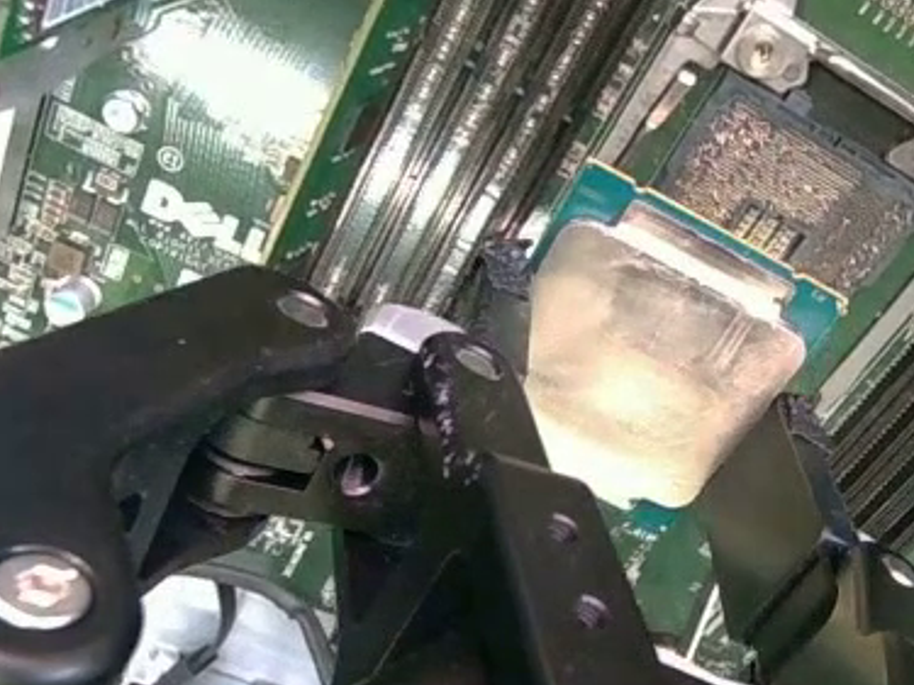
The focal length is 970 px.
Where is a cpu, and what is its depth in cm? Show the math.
Pixel: (642, 349)
Edge pixels: (528, 289), (759, 416)
Size in pixels = √((759 − 528)² + (416 − 289)²) = 264 px
Physical size ≈ 4.1 cm
Distance from the camera = focal length × physical size / size in pixels = 970 × 4.1 / 264 = 15.1 cm
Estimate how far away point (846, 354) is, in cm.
21.2
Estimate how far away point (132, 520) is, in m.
0.085
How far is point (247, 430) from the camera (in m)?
0.099
